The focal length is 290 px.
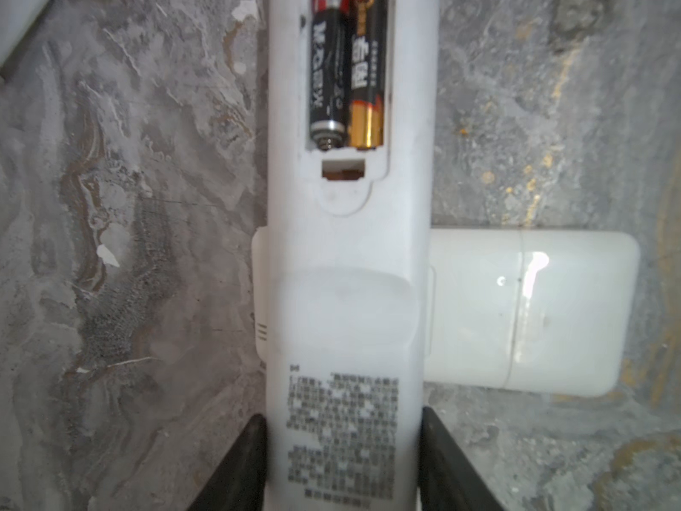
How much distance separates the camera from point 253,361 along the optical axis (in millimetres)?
131

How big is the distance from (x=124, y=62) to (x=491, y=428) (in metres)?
0.21

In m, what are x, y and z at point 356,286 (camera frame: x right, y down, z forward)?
(0.004, 0.008, 0.079)

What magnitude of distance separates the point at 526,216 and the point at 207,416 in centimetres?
16.3

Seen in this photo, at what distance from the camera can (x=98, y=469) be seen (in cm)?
15.6

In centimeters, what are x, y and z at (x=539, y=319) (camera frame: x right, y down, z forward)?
(6.5, 2.0, 9.4)

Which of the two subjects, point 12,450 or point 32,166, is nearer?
point 32,166

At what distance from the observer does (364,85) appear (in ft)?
0.26

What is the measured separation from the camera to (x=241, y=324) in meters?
0.13

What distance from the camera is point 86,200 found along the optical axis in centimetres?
13.3

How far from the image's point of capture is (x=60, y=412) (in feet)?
0.51

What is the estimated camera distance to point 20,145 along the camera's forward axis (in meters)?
0.14

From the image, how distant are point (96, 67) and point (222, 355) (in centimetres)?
12.8

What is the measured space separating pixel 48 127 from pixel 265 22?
11.0cm

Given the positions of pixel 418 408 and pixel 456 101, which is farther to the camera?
pixel 456 101

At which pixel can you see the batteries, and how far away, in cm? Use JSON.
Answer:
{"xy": [328, 80], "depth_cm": 7.9}

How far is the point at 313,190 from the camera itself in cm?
8.1

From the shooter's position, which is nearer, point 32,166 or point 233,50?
point 233,50
